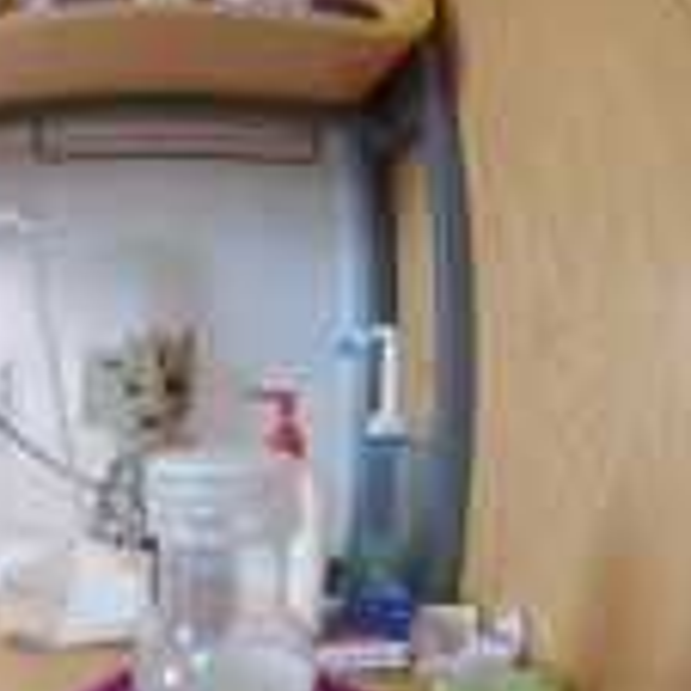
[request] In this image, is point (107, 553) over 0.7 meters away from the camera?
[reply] Nope.
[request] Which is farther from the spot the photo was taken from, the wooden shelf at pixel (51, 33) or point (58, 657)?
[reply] wooden shelf at pixel (51, 33)
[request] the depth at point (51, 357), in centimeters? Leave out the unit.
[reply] 54.8
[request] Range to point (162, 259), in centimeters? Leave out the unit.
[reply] 60.4
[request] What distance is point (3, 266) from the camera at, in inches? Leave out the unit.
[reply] 21.3
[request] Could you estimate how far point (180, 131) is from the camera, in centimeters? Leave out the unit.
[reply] 58.3
